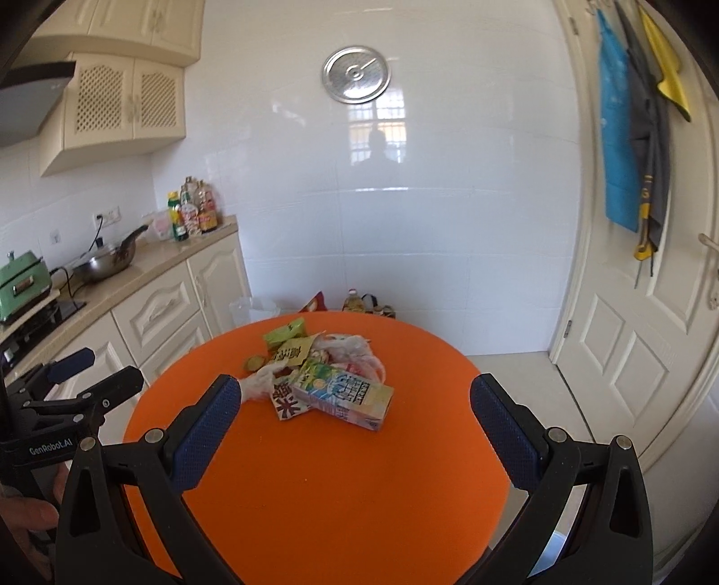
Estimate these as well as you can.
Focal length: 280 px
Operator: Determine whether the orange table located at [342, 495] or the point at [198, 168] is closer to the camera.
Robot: the orange table located at [342, 495]
